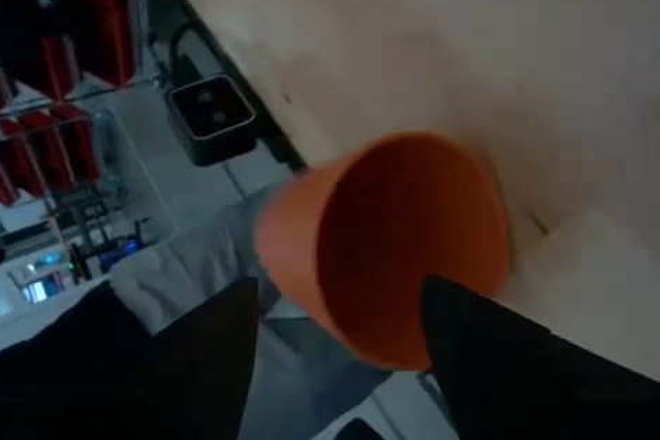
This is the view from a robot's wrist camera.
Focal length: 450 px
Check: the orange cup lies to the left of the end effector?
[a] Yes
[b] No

[b]

